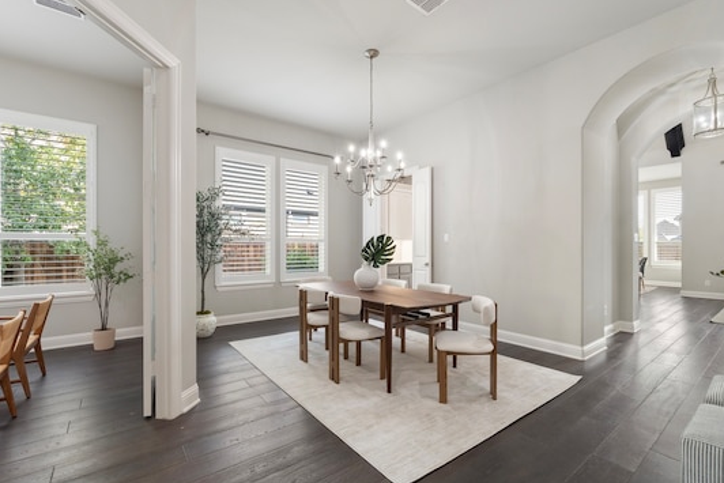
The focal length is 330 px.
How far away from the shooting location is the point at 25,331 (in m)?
2.30

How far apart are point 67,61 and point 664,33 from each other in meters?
5.83

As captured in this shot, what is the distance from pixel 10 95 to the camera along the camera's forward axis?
331 centimetres

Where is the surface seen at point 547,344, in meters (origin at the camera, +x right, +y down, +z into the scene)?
(2.02, 1.14, 3.67)

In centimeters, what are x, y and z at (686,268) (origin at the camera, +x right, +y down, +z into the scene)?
(705, 60, 747)

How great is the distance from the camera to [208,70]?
12.1 ft

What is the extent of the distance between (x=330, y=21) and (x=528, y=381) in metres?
3.59

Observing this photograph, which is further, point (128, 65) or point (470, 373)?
point (128, 65)

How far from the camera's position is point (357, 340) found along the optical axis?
274 centimetres

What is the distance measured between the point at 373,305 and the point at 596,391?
1924 mm

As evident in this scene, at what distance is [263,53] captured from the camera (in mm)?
3398

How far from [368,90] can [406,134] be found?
1.30 m

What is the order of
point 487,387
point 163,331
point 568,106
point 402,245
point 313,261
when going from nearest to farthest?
point 163,331 → point 487,387 → point 568,106 → point 313,261 → point 402,245

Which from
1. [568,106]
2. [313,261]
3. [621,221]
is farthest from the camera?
[313,261]

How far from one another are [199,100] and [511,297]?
4870 millimetres

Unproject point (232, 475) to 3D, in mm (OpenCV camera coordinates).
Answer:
(-677, 1208, 1640)

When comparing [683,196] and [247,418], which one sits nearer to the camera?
[247,418]

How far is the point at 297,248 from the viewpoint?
5543mm

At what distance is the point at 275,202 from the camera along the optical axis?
17.3ft

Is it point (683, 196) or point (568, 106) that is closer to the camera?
point (568, 106)

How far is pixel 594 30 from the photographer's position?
3.13m

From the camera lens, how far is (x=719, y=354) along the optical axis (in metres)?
3.58

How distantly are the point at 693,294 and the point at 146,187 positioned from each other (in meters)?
10.1
